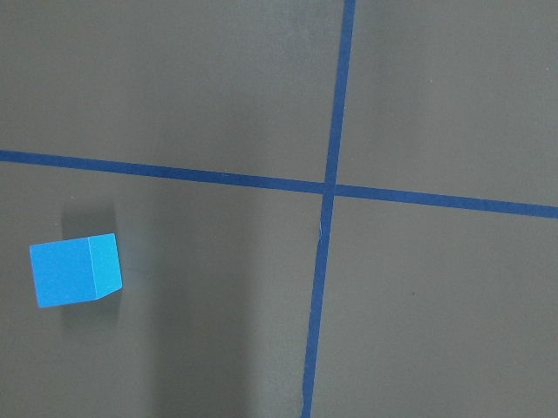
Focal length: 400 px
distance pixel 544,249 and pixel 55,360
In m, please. 0.453 meters
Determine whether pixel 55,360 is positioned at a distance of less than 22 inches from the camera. yes
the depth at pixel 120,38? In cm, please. 36.4 centimeters
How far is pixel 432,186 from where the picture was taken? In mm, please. 356 millimeters
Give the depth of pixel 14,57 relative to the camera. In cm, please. 36.7 centimeters
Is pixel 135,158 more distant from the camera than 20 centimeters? yes
